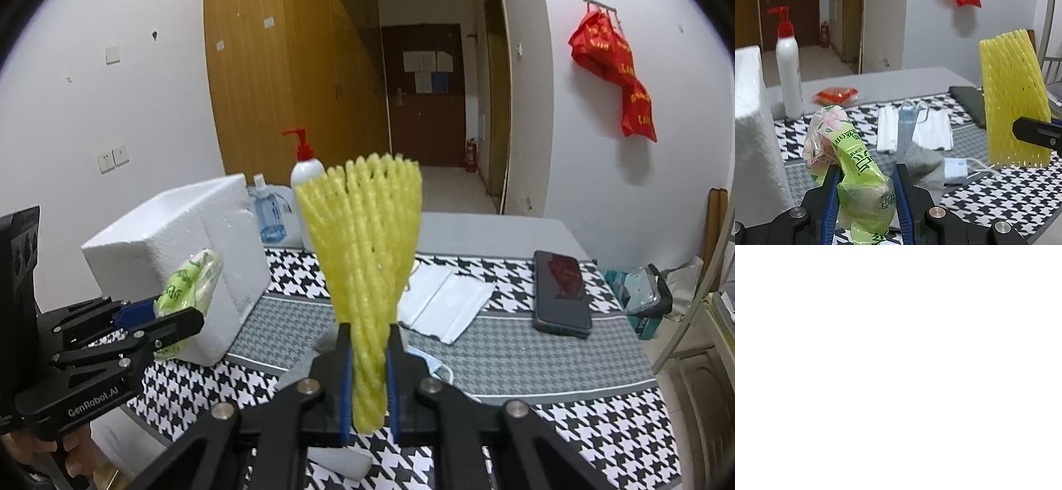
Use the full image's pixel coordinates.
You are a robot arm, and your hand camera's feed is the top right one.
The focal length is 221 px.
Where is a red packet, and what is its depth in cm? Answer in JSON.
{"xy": [836, 95], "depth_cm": 42.8}
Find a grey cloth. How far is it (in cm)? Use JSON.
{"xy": [924, 161], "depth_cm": 25.2}
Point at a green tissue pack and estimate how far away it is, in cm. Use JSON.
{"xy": [854, 161], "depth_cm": 10.9}
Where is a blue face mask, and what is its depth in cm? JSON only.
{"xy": [956, 167], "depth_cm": 27.0}
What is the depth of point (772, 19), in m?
3.24
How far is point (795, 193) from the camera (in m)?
0.25
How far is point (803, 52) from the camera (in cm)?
339.8
